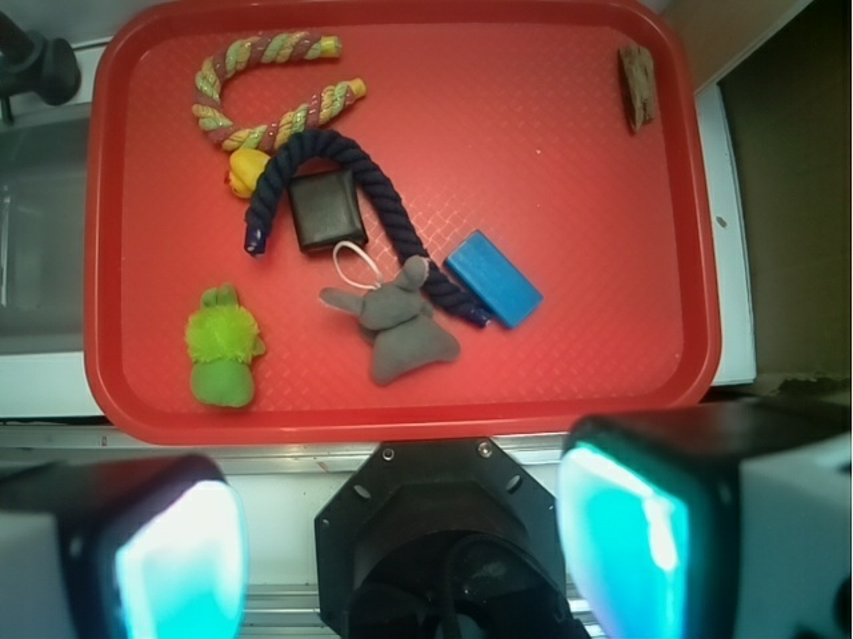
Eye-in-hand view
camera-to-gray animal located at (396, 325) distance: 25cm
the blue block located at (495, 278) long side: 6cm
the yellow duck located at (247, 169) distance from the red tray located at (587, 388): 25cm
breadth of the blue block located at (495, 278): 3cm
